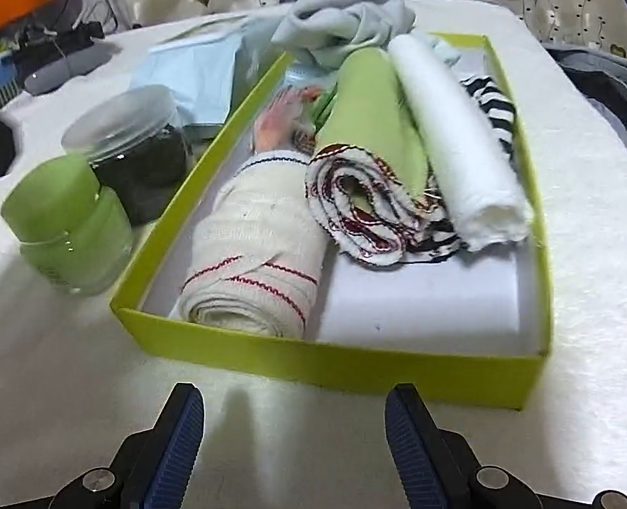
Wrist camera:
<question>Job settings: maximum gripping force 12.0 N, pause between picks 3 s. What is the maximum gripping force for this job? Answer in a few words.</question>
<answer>12.0 N</answer>
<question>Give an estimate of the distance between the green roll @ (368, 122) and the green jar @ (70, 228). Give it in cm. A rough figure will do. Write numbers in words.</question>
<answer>fourteen centimetres</answer>
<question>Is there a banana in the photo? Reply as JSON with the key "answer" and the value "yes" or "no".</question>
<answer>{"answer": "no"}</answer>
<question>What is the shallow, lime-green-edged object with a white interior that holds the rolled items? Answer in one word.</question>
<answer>Box</answer>
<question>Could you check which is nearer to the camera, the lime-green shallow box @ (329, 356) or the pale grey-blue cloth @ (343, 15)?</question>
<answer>the lime-green shallow box</answer>
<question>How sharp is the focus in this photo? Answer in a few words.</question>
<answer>Slightly soft</answer>
